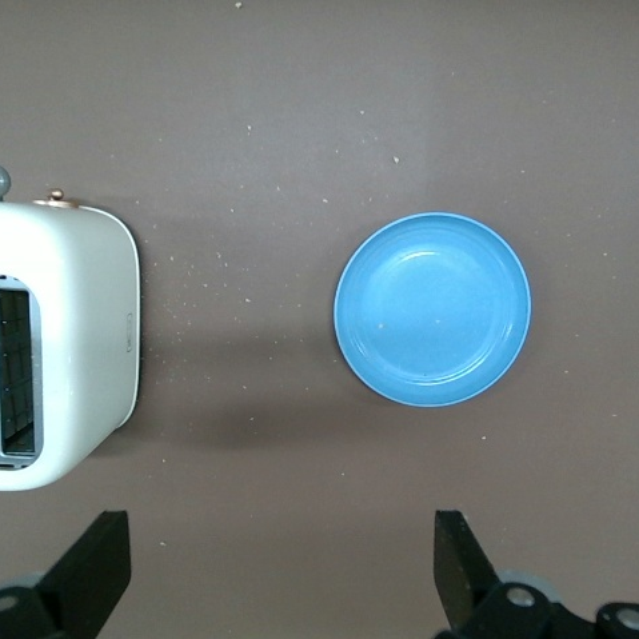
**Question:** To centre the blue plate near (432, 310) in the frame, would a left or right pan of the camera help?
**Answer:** Right.

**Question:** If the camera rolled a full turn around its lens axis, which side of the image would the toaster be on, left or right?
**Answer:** Left.

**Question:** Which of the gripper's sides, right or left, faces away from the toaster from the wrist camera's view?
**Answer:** Right.

